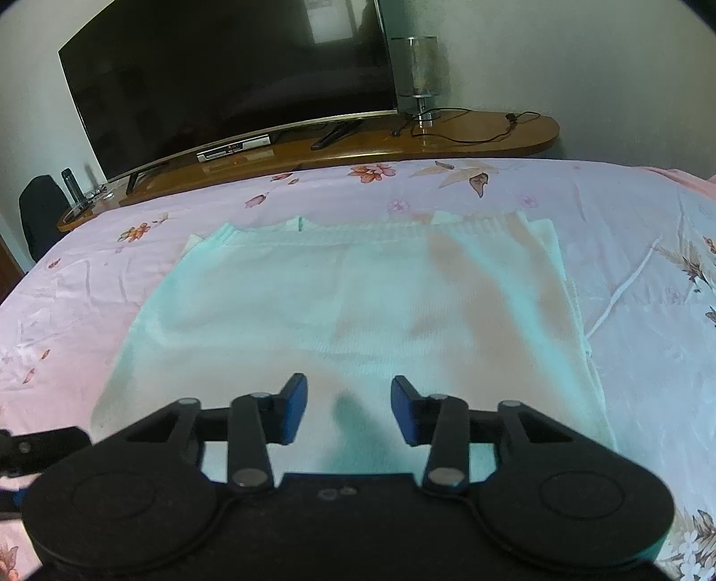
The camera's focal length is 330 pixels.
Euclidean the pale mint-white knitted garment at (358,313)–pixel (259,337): 80 millimetres
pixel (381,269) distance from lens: 289 millimetres
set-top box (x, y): (233,148)
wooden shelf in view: Y
